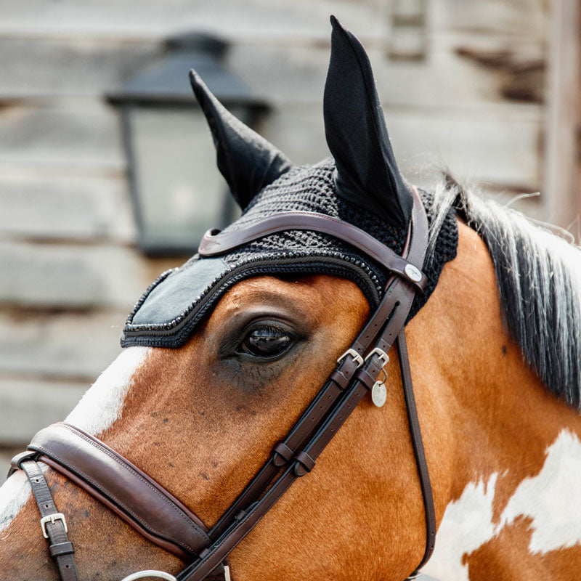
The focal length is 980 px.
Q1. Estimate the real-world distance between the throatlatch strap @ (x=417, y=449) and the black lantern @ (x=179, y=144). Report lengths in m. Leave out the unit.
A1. 1.0

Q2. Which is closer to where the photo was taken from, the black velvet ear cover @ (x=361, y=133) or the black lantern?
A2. black velvet ear cover

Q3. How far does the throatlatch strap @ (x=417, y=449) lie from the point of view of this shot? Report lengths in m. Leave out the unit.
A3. 0.9

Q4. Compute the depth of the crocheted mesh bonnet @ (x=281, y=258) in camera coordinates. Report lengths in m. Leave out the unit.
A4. 0.9

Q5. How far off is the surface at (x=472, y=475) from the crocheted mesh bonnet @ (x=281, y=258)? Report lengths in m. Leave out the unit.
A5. 0.3

